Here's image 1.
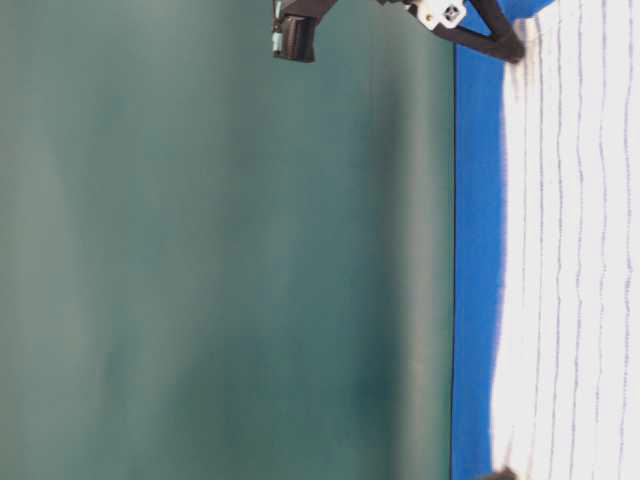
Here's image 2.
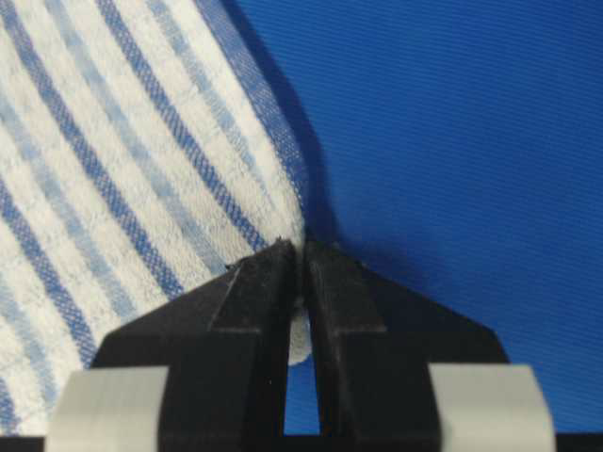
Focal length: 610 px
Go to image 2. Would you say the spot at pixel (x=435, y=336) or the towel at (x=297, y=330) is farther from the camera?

the towel at (x=297, y=330)

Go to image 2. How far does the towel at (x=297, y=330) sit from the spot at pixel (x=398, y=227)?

approx. 41 mm

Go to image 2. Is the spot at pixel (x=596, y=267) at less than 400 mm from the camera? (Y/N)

Y

